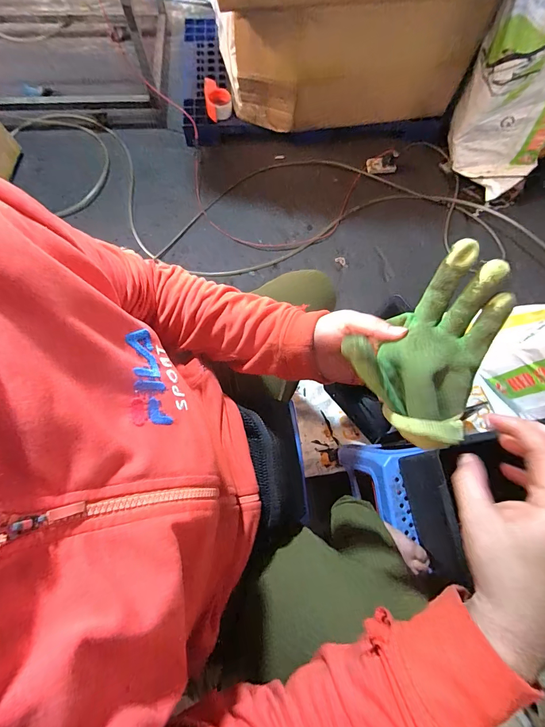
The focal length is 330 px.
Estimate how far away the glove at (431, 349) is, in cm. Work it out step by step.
Endpoints: (366, 386), (507, 263)
Physical size ≈ 15.3 cm
Size in the image = √((507 - 366)² + (386 - 263)²) = 187 px
Distance = focal length × physical size / size in the image = 330 × 15.3 / 187 = 27.0 cm
